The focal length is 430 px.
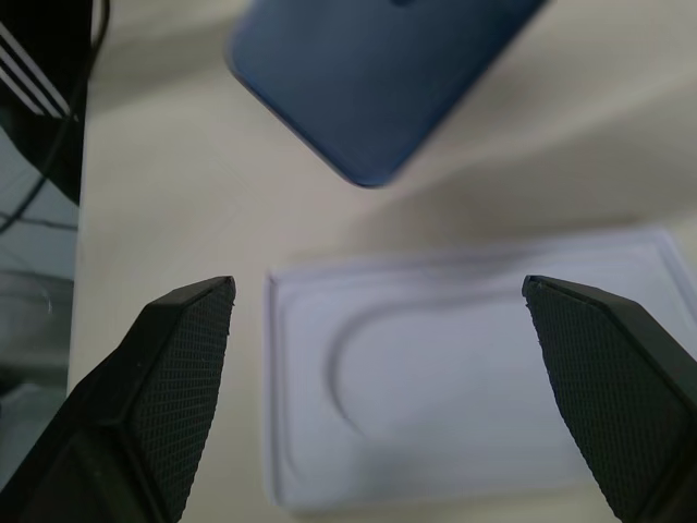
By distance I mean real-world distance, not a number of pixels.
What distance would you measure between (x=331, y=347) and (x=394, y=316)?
28mm

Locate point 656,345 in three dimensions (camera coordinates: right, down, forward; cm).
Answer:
(4.9, 1.3, 6.6)

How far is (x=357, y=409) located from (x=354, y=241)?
7.2 centimetres

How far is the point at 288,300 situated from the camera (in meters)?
0.183

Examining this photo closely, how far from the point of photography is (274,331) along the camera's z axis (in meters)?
0.177

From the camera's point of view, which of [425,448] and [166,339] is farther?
[425,448]

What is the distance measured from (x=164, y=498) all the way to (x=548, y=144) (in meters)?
0.217

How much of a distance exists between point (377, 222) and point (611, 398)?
0.135 metres

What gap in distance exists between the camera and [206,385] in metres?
0.081

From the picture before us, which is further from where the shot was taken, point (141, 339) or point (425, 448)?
point (425, 448)

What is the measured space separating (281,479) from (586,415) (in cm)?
10.9

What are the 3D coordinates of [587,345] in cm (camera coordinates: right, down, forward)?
(4.5, 1.5, 7.8)

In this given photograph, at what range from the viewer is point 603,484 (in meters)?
0.072

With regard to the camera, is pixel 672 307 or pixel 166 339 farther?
pixel 672 307

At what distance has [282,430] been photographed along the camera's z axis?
158 millimetres

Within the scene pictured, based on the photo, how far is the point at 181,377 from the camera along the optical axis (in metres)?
0.070

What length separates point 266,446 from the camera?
0.155 m

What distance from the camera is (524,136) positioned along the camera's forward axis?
0.700 ft

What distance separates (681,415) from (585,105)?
209 millimetres

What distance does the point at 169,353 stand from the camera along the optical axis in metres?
0.066

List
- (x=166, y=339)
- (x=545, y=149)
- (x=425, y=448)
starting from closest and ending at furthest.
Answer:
(x=166, y=339), (x=425, y=448), (x=545, y=149)

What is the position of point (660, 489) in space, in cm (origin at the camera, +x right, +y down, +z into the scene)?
(4.6, 3.3, 6.1)

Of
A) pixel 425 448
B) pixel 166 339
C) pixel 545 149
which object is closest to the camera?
pixel 166 339
